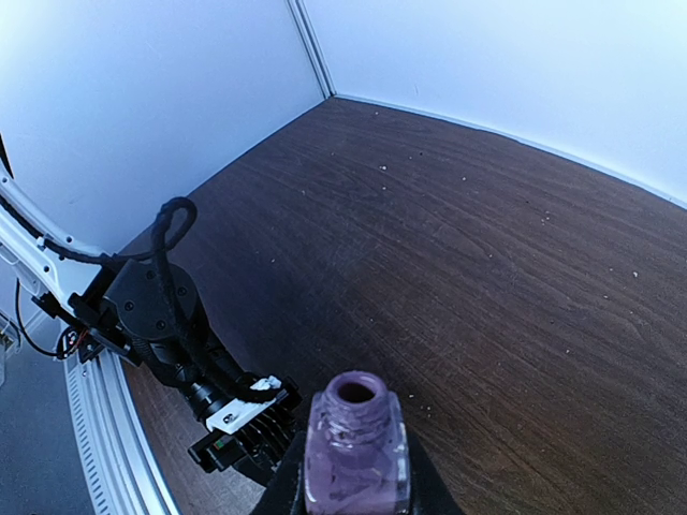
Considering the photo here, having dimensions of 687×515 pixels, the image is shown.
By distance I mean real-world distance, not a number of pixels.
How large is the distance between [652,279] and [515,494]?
0.281 metres

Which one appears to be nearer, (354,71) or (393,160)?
(393,160)

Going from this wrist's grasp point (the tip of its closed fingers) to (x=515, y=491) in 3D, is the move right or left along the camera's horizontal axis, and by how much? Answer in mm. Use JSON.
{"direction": "right", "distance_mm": 139}

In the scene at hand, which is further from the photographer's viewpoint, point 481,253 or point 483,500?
point 481,253

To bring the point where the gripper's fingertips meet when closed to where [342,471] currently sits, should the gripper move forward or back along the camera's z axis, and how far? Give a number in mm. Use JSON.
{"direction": "back", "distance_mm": 26}

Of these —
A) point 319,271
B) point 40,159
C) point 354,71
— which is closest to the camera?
point 319,271

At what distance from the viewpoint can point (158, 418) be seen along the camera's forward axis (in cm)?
38.6

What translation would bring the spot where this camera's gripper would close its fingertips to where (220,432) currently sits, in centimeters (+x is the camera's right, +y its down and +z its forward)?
(-9.3, 7.3, 13.7)

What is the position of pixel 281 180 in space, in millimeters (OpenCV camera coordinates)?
(-125, -138, 664)

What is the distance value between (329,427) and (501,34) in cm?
59.1

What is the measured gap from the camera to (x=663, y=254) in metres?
0.328

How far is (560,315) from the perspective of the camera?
0.333 m

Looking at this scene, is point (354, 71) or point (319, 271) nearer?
point (319, 271)

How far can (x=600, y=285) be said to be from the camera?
337 mm

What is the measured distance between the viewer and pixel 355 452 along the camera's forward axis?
0.227ft

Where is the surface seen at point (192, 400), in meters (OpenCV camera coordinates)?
(-0.123, 0.115, 0.254)

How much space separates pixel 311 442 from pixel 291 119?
93.1 cm

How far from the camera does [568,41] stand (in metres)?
0.383

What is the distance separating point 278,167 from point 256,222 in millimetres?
156

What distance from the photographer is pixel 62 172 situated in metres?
0.590

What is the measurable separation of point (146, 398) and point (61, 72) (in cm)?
63.6

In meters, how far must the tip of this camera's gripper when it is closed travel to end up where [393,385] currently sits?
0.266

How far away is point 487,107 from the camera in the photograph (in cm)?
58.1

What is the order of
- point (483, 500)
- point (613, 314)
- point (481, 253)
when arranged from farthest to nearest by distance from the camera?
point (481, 253), point (613, 314), point (483, 500)

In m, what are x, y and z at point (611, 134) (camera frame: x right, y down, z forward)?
(0.387, -0.178, 0.421)

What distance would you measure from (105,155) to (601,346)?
901 mm

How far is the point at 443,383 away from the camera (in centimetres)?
32.9
